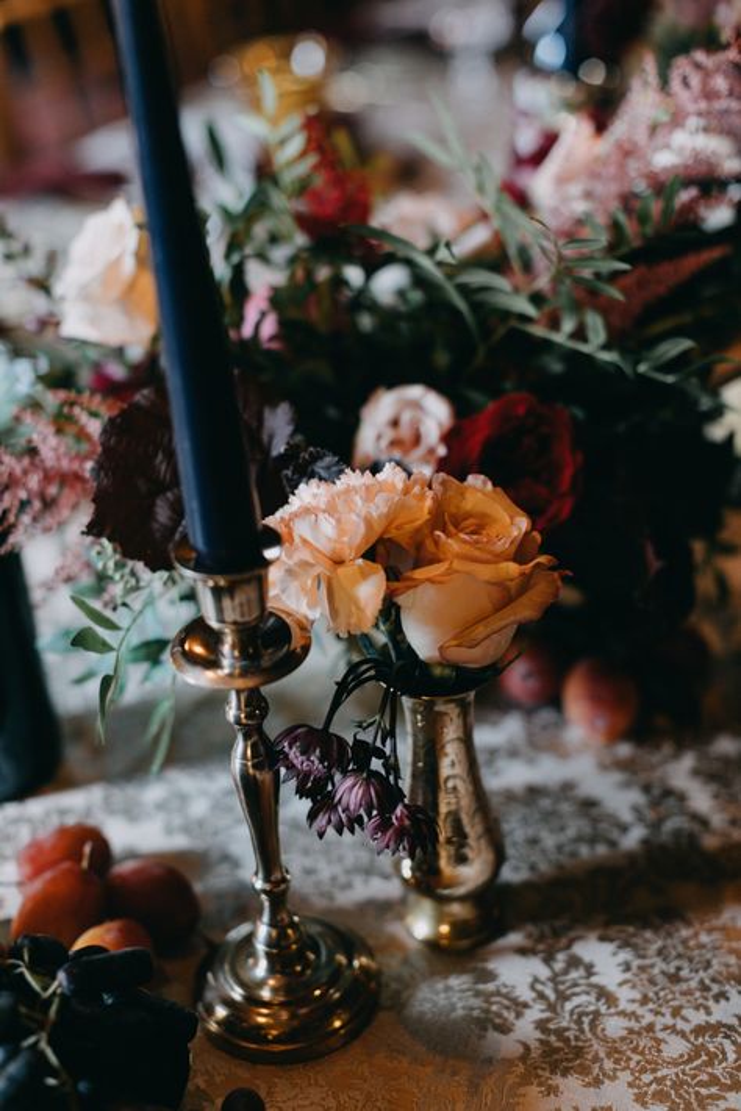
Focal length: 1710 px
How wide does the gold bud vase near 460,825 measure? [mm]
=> Approx. 43 mm
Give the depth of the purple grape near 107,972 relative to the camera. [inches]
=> Approx. 24.6 in
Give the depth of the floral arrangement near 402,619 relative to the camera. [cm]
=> Approx. 65.0 cm
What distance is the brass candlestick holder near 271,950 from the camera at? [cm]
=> Approx. 70.3 cm
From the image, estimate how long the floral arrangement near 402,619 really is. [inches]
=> Approx. 5.5 in
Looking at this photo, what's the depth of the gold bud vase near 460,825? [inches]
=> Approx. 28.5 in
